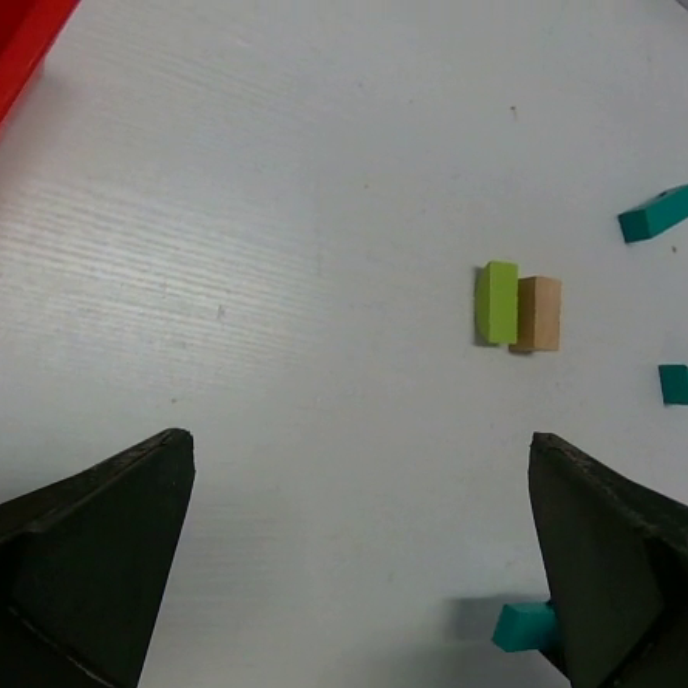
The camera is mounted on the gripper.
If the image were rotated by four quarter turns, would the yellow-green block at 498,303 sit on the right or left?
right
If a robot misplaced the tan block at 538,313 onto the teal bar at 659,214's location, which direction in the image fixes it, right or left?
left
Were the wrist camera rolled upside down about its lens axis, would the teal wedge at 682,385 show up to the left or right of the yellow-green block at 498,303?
left
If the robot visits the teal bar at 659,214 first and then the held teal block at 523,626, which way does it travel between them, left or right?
left
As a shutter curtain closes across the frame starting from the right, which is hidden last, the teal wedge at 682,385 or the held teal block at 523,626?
the held teal block
